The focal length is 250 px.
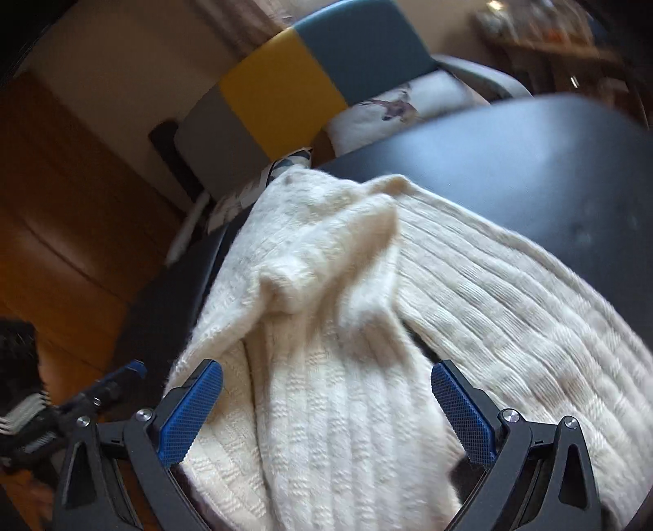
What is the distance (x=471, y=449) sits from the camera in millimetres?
74

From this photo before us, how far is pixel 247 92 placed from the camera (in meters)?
0.728

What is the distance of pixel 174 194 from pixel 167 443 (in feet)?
5.703

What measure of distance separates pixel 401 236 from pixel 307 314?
0.124 metres

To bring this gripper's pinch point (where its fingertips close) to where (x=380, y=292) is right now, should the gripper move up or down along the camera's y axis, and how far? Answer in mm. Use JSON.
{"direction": "up", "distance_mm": 32}

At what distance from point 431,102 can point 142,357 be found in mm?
1111

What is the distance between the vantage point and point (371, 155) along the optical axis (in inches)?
15.49

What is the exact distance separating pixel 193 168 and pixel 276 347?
1195 mm

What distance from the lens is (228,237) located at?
552 millimetres

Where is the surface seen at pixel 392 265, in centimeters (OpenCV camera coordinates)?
(5.8, -1.7, 21.2)

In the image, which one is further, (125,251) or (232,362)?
(125,251)

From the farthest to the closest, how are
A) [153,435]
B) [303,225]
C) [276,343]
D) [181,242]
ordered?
[181,242]
[303,225]
[276,343]
[153,435]

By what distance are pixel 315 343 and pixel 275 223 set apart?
15.6cm

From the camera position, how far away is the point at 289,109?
0.765 m

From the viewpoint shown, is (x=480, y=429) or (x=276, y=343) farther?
(x=276, y=343)

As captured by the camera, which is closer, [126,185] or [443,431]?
[443,431]

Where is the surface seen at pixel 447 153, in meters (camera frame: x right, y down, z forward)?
(0.177, -0.191, 0.295)

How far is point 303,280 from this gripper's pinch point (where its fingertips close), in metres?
0.069

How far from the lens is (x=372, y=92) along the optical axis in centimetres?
67.0

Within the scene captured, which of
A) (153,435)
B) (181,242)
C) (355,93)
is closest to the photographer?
(153,435)

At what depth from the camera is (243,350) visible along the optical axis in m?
0.213

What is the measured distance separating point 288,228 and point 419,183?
0.580 feet

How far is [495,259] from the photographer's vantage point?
0.179 meters

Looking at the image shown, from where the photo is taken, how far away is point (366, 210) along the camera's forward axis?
0.732ft

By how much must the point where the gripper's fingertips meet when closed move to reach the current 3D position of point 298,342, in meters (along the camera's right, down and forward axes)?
(-0.022, 0.009, 0.071)

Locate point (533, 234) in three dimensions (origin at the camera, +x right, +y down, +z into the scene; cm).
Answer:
(19.2, -4.7, 16.9)

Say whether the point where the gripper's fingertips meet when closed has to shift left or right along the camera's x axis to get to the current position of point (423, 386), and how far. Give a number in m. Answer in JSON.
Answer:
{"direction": "right", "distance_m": 0.063}
